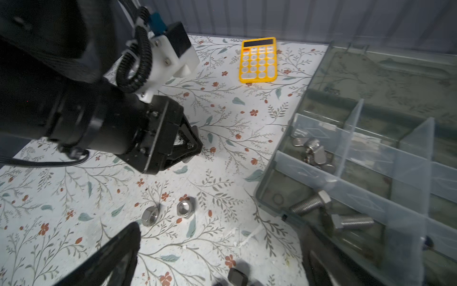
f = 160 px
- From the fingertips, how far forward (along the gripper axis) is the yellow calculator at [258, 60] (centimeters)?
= 35.9
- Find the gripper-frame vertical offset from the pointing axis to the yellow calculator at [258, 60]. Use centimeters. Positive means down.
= -7.2
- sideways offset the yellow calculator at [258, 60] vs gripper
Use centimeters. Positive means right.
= 9.7
